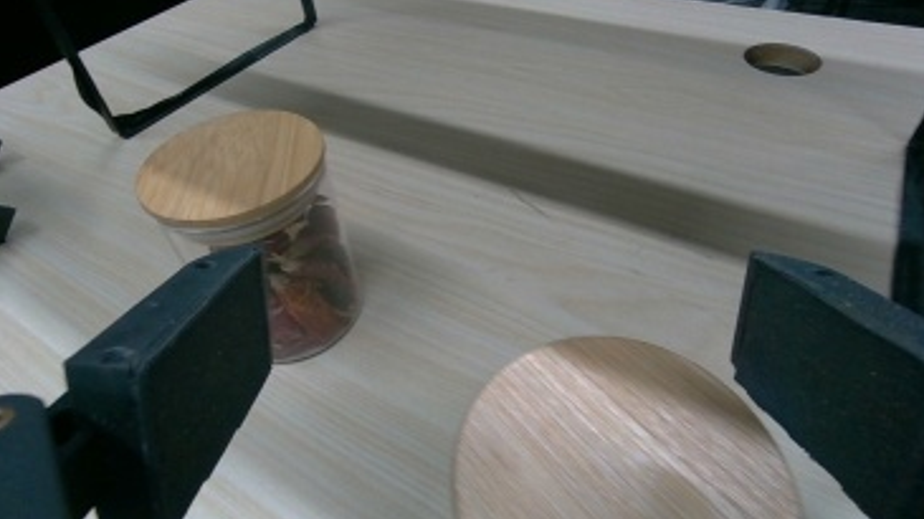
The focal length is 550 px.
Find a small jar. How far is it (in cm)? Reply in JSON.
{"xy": [231, 181], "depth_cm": 18.8}
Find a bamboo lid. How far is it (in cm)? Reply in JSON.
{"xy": [616, 446], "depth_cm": 11.3}
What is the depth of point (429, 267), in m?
0.271
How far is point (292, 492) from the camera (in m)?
0.197
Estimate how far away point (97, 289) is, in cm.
27.9
